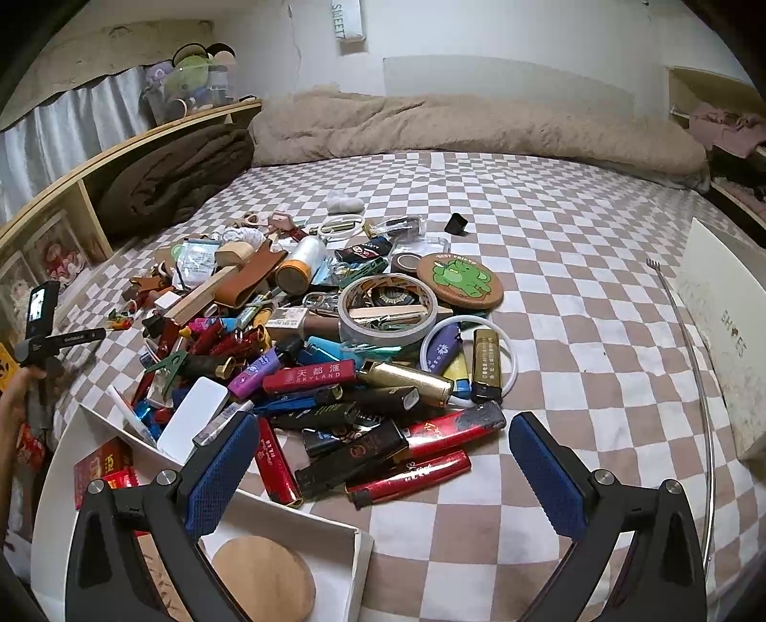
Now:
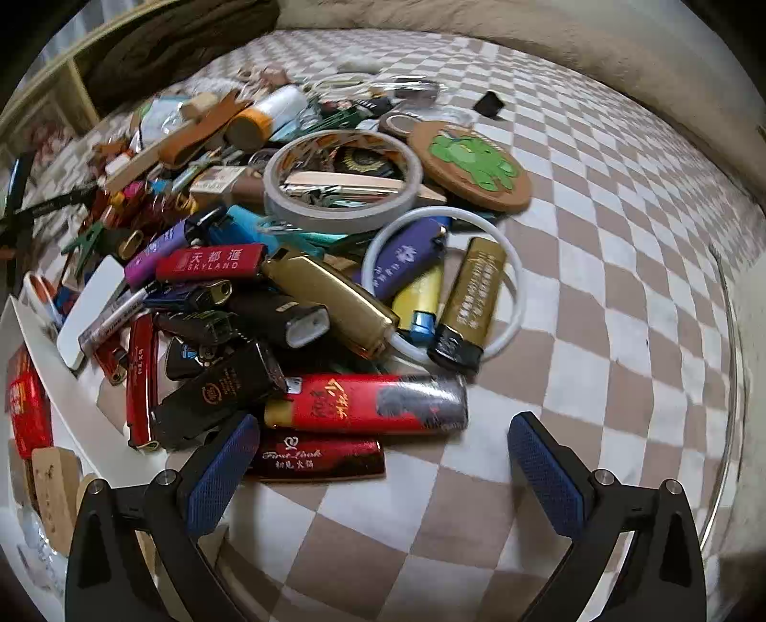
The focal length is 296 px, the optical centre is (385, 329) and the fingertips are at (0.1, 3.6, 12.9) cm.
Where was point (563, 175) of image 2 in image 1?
[520, 265]
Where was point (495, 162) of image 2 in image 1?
[474, 275]
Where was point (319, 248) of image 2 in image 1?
[388, 357]
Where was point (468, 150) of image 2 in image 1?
[456, 272]
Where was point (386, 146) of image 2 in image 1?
[406, 283]
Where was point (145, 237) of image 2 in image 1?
[238, 362]
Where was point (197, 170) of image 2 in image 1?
[256, 309]
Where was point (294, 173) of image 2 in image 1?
[352, 310]
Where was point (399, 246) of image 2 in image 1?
[437, 345]
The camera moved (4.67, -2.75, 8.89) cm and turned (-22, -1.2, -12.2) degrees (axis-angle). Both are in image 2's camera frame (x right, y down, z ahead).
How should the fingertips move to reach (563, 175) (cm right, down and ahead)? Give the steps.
Match in image 1: (520, 265)
Lens distortion: too large to triangulate
Estimated depth ≈ 20.4 cm
Right of the camera ≈ 16.0 cm
Down from the camera ≈ -13.9 cm
From the fingertips = (right, down, depth) - fingertips = (16.0, -13.9, 20.4) - (0.1, 3.6, 12.9) = (15.9, -17.5, 7.5) cm
Between the fingers? no
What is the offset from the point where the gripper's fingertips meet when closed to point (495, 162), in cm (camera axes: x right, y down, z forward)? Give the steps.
Match in image 1: (474, 275)
Lens distortion: too large to triangulate
Estimated depth ≈ 18.0 cm
Right of the camera ≈ 8.0 cm
Down from the camera ≈ -12.1 cm
From the fingertips = (right, down, depth) - fingertips = (8.0, -12.1, 18.0) - (0.1, 3.6, 12.9) = (7.9, -15.7, 5.1) cm
Between the fingers? no
